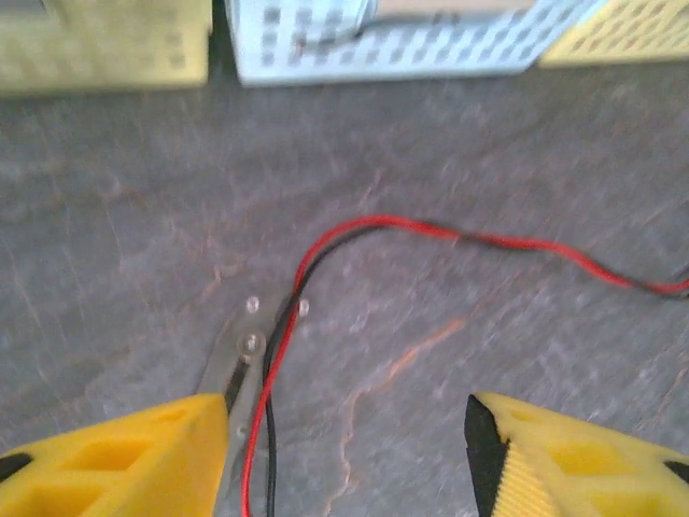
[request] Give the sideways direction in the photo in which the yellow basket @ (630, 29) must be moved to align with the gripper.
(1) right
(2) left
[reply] 2
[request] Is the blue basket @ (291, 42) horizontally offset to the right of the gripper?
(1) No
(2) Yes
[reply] 1
